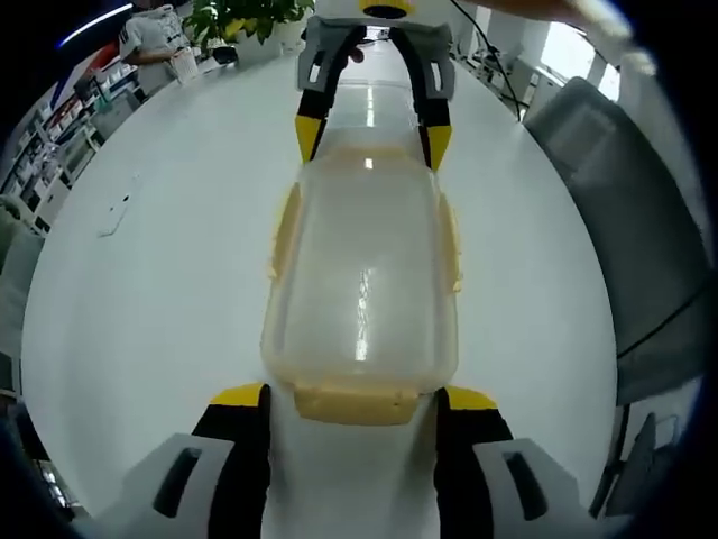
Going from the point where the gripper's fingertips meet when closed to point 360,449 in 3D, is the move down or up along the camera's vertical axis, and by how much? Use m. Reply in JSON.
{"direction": "down", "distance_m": 0.044}

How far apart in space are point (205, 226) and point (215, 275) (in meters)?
0.052

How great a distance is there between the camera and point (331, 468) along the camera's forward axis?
10.1 centimetres

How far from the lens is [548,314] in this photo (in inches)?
5.36

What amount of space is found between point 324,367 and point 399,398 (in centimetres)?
4.2

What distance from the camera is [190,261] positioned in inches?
6.04

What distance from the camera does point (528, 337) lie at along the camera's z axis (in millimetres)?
130

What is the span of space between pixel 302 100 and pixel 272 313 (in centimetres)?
15.4

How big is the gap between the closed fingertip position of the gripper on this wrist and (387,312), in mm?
39

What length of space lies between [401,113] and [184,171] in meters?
0.267

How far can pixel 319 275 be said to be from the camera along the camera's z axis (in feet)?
0.472

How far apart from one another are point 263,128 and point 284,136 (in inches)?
1.67

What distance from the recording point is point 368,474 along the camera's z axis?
100 millimetres

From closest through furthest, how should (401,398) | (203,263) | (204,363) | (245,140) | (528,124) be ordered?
(401,398) < (204,363) < (203,263) < (245,140) < (528,124)

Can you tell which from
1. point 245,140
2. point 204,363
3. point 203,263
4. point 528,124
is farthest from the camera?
point 528,124

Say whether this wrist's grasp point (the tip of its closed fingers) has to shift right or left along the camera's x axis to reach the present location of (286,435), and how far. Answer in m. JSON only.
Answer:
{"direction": "left", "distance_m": 0.036}

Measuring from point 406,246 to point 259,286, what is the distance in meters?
0.099

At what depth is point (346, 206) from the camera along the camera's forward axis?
0.544ft

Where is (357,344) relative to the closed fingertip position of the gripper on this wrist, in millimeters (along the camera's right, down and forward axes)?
(4, -14, 3)

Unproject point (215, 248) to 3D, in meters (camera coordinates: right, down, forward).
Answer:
(-0.105, -0.023, 0.157)

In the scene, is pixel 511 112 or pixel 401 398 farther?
pixel 511 112

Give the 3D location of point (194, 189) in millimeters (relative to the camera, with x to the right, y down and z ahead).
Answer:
(-161, -89, 186)

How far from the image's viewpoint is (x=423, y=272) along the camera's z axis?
144 millimetres

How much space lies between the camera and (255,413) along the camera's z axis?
78mm

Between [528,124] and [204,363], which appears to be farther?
[528,124]

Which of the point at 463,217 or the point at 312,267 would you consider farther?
the point at 463,217

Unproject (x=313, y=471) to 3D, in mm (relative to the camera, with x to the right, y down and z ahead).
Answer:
(-23, 109, 101)
